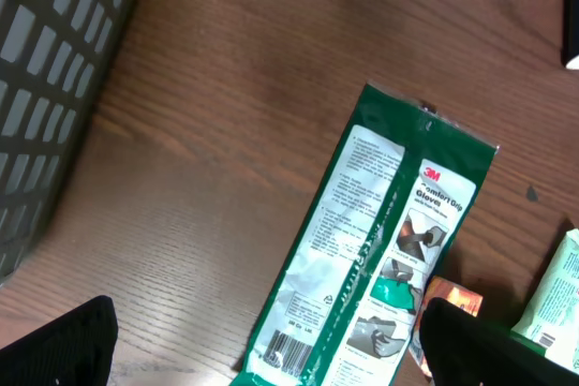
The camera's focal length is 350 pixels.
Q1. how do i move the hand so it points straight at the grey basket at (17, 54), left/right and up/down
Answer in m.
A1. left 0.121 m, up 0.059 m

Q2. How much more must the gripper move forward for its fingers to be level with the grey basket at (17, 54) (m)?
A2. 0.110 m

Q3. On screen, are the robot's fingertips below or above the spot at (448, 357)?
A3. above

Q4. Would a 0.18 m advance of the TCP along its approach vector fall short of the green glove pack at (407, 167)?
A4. yes

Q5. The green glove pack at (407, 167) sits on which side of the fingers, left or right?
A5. right

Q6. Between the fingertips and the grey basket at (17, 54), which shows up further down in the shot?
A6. the fingertips

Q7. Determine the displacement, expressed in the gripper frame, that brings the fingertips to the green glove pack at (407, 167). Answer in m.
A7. right 0.127 m, down 0.044 m, forward 0.220 m

